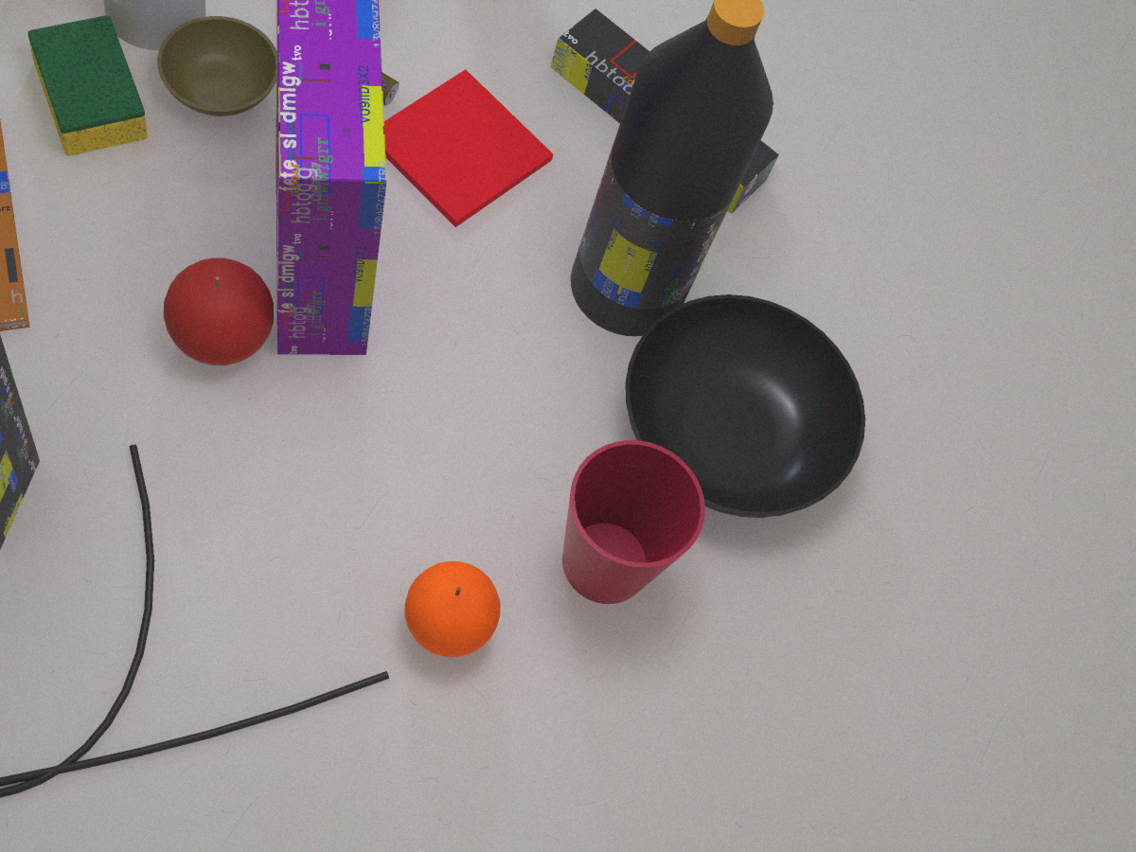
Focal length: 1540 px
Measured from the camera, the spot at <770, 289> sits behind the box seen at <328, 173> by twenty-eight centimetres.
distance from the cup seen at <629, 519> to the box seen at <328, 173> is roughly thirty-two centimetres
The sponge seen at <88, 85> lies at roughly one hundred twelve centimetres from the camera.
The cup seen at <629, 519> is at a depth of one hundred six centimetres.
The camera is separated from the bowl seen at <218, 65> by one hundred eighteen centimetres.
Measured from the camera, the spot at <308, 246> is ninety-six centimetres away.
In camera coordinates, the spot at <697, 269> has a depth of one hundred nine centimetres.
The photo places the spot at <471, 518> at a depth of one hundred six centimetres.
